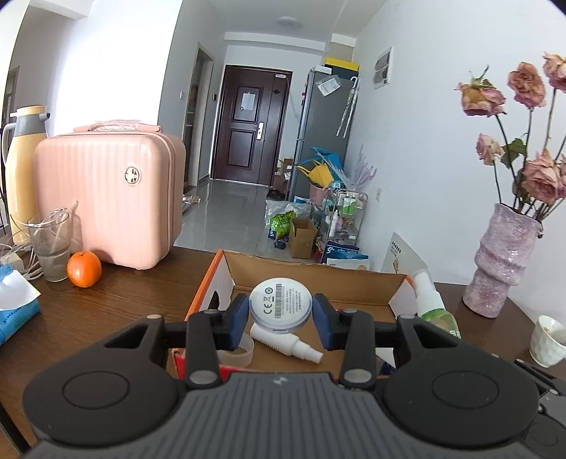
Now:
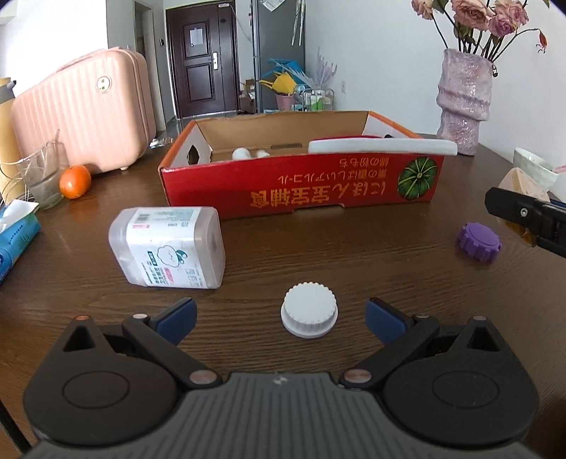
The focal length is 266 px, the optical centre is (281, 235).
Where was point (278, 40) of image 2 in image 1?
[324, 128]
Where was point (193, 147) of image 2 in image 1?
[215, 293]
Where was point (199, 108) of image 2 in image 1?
[233, 174]
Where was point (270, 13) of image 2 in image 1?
[323, 98]
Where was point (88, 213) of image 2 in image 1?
[91, 320]
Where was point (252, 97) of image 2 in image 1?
[286, 178]
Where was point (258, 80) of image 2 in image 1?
[297, 165]
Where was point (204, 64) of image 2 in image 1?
[249, 131]
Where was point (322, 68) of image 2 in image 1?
[361, 168]
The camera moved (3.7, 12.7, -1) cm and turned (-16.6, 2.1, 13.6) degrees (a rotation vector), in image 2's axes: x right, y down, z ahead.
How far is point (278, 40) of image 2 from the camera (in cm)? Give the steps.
Same point in image 1: (324, 128)
Lens distortion: too large to triangulate
Depth ~ 230.2 cm
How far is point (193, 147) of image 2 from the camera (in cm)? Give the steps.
Same point in image 1: (215, 293)
Lens distortion: too large to triangulate
Depth ~ 36.2 cm
